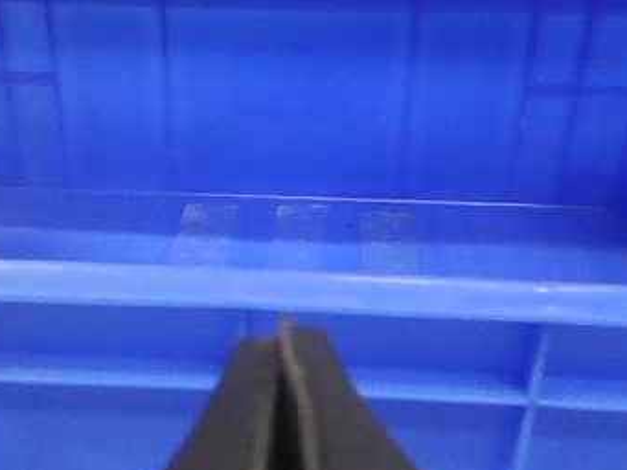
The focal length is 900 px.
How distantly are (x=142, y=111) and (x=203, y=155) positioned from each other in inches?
1.76

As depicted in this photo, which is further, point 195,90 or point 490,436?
point 195,90

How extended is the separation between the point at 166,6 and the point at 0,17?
9.5 centimetres

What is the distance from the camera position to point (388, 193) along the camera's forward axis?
21.63 inches

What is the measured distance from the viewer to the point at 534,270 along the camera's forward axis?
50.1cm

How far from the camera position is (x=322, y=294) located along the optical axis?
212 mm

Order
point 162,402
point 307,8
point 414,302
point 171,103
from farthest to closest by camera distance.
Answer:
1. point 171,103
2. point 307,8
3. point 162,402
4. point 414,302

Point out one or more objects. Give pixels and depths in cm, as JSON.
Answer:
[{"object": "empty blue box", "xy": [287, 285], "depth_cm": 21.5}]

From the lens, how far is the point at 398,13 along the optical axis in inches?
19.18

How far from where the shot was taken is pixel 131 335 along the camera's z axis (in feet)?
0.719

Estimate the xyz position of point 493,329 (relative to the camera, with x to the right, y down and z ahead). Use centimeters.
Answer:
(4.1, 2.1, 21.3)

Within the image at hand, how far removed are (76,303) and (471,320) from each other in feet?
0.301

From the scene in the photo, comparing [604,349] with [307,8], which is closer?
[604,349]

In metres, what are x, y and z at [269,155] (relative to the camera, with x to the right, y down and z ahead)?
(-0.026, -0.048, 0.536)

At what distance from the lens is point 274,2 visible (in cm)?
48.4

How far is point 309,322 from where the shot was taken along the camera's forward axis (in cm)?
21.6

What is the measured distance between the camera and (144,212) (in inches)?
21.16

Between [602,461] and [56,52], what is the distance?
37.9 centimetres
